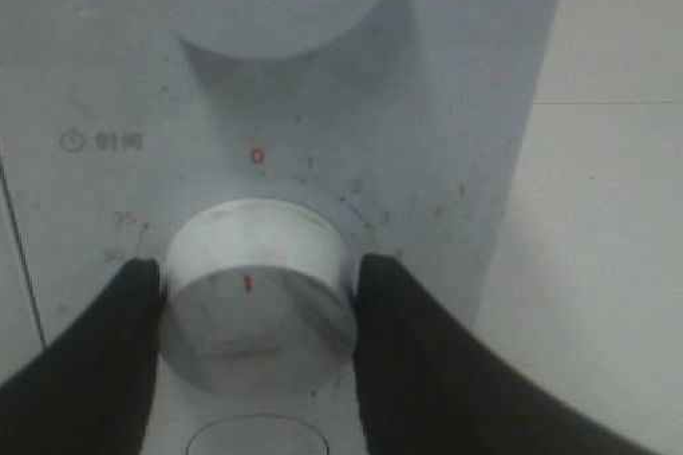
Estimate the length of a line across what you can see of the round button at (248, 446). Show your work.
True span ≈ 3.5 cm
Edge pixels: (188, 446), (328, 446)
Span in pixels = 328 - 188 = 140 px
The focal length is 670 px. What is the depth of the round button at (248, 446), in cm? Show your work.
Depth = focal length * true span / span in pixels = 670 * 3.5 / 140 = 16.8 cm
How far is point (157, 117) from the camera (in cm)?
11.8
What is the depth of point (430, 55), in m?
0.11
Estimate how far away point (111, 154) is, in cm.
12.3
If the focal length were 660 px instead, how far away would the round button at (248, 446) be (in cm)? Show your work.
Depth = focal length * true span / span in pixels = 660 * 3.5 / 140 = 16.5 cm
